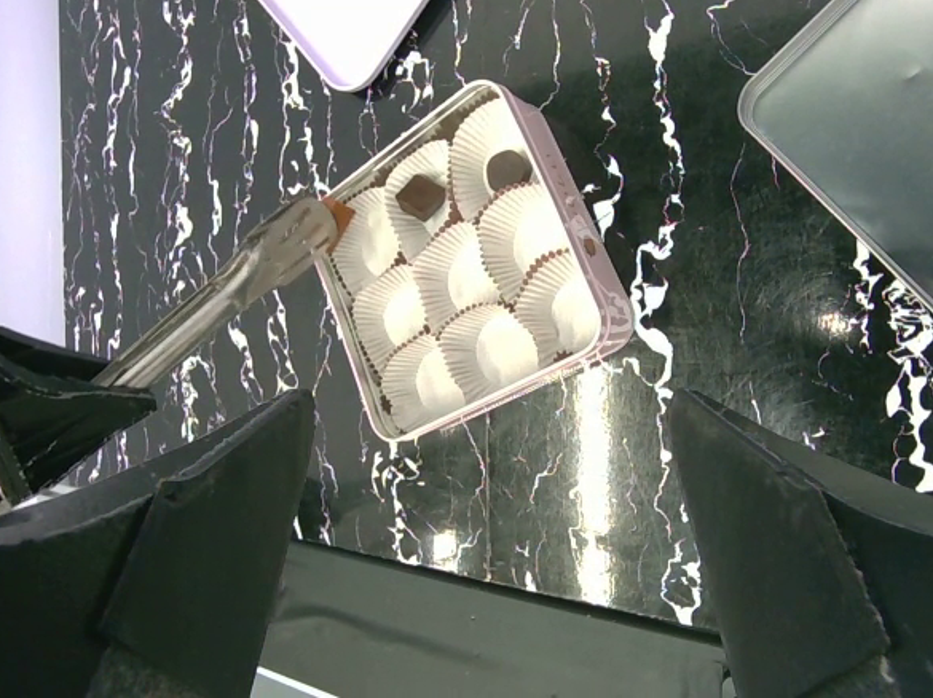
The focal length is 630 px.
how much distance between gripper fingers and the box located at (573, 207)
25.2 centimetres
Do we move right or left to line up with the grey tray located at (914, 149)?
Right
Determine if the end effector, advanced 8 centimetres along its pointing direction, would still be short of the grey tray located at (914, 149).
Yep
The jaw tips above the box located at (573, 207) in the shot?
Nope
